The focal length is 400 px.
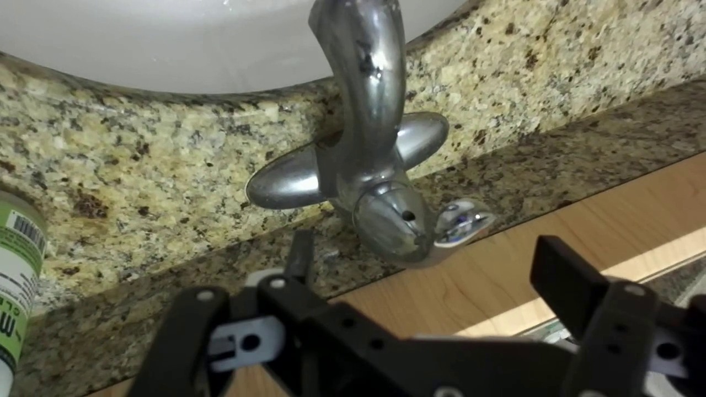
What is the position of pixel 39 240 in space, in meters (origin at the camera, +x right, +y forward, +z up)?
(-0.183, 0.237, -0.023)

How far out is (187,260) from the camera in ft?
1.067

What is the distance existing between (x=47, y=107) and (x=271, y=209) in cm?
15.0

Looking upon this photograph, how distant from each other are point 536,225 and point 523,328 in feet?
0.260

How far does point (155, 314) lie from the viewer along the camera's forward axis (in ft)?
0.967

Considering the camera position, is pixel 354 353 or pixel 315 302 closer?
pixel 354 353

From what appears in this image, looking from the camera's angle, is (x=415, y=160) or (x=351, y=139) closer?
(x=351, y=139)

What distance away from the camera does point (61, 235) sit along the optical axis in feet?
0.890

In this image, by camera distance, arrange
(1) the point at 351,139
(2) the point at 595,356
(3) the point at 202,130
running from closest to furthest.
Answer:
(2) the point at 595,356, (1) the point at 351,139, (3) the point at 202,130

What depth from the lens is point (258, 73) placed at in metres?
0.347

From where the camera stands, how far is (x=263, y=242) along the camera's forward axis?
329 mm

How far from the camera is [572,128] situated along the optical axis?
363mm

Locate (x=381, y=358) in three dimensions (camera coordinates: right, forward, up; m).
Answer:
(0.006, 0.080, -0.031)

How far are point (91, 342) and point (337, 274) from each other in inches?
7.08

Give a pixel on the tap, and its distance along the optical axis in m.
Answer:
(372,121), 0.205 m

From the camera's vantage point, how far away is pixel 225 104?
0.256 meters

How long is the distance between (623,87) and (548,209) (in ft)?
0.509

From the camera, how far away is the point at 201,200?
0.957 ft
